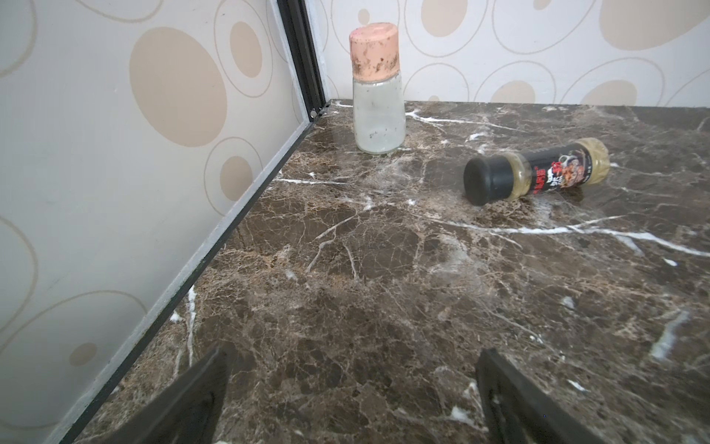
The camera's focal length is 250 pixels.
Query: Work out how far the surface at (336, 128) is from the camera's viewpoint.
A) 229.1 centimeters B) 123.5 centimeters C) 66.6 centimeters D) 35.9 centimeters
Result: D
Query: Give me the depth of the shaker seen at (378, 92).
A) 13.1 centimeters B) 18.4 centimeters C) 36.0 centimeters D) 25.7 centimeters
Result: D
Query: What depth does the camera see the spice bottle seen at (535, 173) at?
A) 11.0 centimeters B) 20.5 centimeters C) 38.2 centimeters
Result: B
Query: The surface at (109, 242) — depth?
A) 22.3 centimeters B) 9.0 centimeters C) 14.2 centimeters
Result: A
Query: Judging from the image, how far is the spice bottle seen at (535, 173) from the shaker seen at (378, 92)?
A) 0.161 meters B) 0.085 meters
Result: A
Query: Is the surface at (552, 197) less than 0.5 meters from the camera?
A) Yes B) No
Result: A
